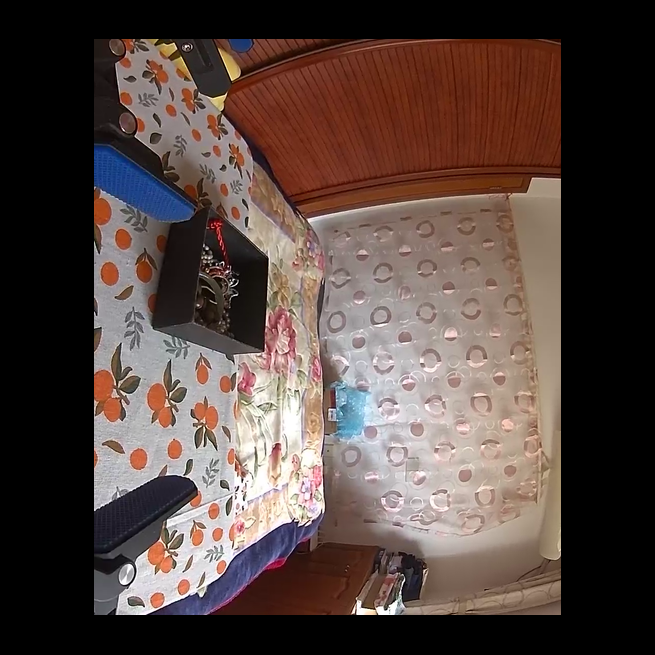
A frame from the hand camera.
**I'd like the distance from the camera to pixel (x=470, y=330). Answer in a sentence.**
It's about 1.97 meters away.

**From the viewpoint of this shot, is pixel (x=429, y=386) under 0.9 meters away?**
No.

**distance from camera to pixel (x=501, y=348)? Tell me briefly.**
Estimated at 1.88 meters.

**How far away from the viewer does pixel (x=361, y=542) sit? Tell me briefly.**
Somewhere near 1.82 meters.

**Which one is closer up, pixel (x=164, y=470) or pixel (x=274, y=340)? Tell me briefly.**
Pixel (x=164, y=470).

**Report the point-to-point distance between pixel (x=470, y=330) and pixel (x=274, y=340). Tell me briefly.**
Close to 1.44 meters.

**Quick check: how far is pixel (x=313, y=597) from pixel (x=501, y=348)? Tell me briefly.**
Estimated: 1.87 meters.

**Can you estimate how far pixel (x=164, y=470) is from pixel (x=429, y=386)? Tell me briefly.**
Best guess: 1.94 meters.

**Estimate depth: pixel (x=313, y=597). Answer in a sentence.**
The camera is 1.18 meters from pixel (x=313, y=597).

